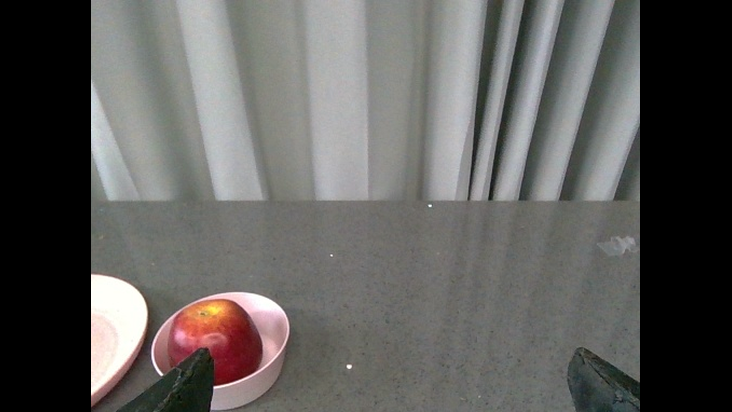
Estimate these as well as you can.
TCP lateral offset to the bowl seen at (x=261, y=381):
Left 8.9cm.
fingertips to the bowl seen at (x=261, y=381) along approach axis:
19.2cm.
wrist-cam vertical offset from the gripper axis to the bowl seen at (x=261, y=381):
Down 20.1cm.
